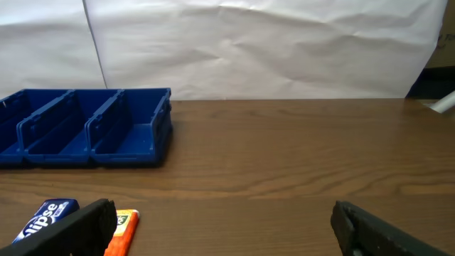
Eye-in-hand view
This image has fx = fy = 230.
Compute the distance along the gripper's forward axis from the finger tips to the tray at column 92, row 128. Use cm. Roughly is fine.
23

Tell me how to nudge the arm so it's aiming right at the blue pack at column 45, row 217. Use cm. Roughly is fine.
left by 21 / down by 14

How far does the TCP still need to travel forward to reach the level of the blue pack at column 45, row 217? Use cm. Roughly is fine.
11

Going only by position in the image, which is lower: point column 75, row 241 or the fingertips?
point column 75, row 241

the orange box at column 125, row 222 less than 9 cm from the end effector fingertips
no

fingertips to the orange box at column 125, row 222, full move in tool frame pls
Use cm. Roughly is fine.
left by 12 / down by 15 / forward by 11

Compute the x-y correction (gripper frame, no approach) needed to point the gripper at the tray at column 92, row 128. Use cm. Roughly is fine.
left by 20 / down by 9

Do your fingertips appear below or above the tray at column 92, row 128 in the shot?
below

